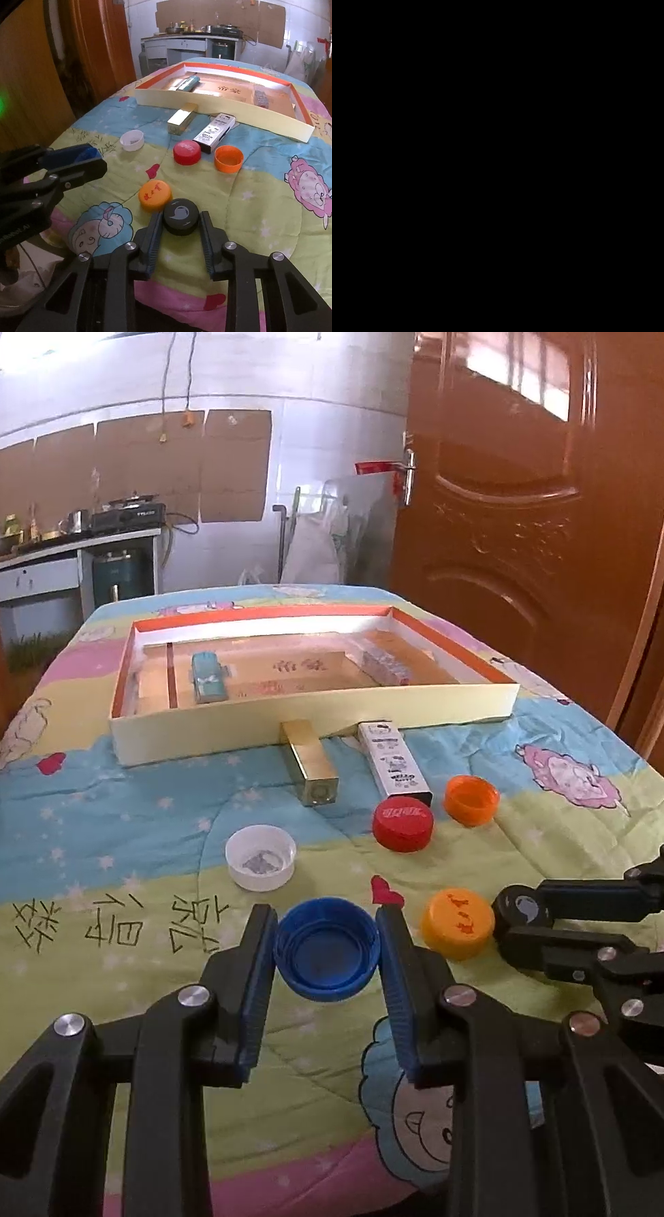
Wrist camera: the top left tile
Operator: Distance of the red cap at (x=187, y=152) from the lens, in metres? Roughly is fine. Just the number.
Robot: 0.16
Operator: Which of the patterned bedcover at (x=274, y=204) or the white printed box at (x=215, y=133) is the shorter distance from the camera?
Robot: patterned bedcover
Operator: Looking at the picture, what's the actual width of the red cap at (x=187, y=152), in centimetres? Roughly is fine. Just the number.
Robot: 3
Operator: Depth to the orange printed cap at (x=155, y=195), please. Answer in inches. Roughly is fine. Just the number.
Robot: 5
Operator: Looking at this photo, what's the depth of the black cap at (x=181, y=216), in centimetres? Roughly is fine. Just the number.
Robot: 12
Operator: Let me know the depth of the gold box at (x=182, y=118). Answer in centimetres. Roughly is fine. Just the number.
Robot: 20
